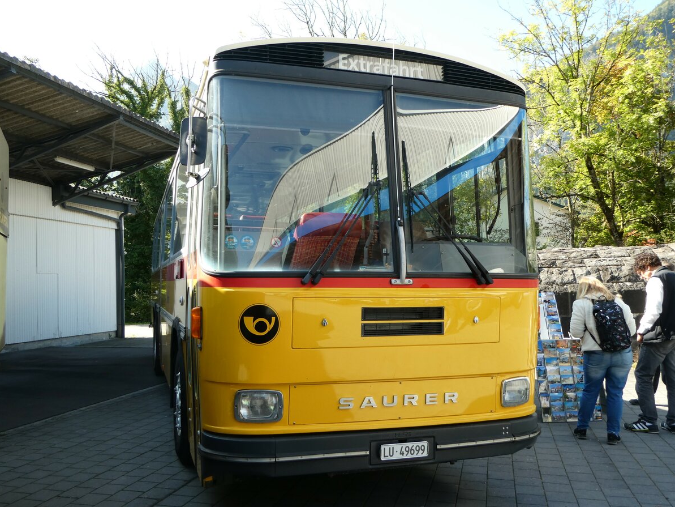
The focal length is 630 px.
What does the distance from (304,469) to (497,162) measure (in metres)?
2.56

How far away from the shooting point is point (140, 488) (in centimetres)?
497

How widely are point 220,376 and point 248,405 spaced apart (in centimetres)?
24

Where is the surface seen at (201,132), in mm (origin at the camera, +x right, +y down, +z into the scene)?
(-883, -784, 4078)

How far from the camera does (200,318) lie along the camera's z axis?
405 centimetres

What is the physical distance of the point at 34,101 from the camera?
10.3 metres

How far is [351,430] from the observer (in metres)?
3.96

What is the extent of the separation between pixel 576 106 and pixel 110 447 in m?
19.5

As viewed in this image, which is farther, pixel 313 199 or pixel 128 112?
pixel 128 112

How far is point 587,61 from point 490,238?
810 inches

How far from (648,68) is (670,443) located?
17.6 meters

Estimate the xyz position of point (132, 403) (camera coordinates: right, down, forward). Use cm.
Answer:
(-279, 204, 855)

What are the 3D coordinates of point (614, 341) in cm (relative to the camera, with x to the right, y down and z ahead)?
(261, 83, 594)

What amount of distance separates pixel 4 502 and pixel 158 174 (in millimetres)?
32276

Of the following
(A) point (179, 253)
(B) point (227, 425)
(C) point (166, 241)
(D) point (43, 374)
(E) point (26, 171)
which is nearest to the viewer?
(B) point (227, 425)

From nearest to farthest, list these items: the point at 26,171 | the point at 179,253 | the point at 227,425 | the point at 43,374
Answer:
the point at 227,425 → the point at 179,253 → the point at 43,374 → the point at 26,171

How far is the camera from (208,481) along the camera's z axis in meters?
3.99

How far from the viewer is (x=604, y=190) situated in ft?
73.3

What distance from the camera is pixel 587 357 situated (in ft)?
20.3

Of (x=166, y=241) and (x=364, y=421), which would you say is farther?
(x=166, y=241)

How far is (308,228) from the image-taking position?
4043mm

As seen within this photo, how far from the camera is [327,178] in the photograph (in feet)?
13.6

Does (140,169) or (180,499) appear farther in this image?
(140,169)
